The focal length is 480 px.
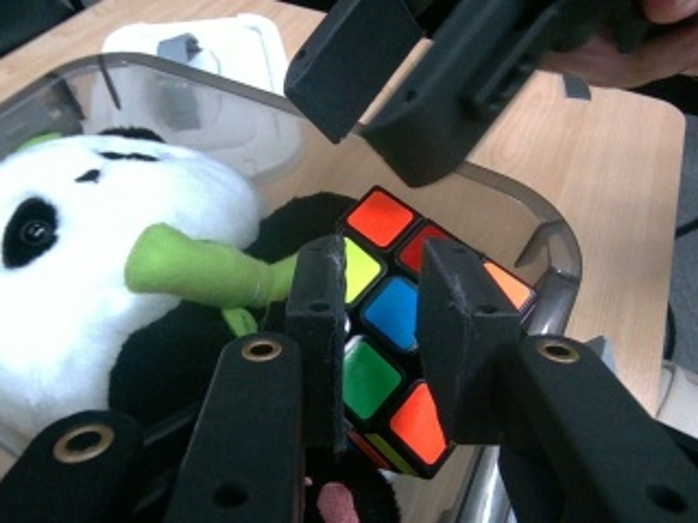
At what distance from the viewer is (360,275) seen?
12.5 cm

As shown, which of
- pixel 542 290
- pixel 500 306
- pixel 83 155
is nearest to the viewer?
pixel 500 306

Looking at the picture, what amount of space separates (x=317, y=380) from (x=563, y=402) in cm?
3.6

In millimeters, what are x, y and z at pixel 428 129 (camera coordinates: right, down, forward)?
(15, -26, 92)

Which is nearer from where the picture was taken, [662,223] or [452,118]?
[452,118]

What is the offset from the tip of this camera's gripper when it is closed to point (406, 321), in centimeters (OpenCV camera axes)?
(0.7, 0.7, 0.5)

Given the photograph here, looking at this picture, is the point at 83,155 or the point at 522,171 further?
the point at 522,171

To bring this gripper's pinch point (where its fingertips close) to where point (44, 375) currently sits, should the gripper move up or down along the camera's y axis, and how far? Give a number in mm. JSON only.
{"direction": "down", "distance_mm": 28}

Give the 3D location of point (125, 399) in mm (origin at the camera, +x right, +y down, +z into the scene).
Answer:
(-73, 45, 153)

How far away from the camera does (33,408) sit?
0.482ft

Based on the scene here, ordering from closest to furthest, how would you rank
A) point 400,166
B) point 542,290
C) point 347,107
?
point 400,166, point 347,107, point 542,290

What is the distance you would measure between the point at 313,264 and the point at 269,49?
427 mm

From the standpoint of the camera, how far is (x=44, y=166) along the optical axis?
0.17m

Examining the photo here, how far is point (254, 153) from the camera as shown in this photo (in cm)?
22.3

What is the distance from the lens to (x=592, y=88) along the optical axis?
0.44m

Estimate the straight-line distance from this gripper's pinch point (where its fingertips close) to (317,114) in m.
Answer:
0.05

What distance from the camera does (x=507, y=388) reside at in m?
0.07

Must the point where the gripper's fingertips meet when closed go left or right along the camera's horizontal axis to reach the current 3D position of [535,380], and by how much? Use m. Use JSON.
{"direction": "right", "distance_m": 0.019}

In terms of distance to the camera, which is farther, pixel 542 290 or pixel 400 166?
pixel 542 290

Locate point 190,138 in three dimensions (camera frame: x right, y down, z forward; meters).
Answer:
(-0.079, -0.062, 0.235)

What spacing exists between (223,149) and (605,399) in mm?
206

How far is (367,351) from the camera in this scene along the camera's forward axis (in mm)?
116

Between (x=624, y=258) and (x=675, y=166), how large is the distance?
0.12m

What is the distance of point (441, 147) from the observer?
0.10 m

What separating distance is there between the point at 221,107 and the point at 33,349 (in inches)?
5.04

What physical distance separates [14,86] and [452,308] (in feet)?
1.64

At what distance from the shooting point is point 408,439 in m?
0.10
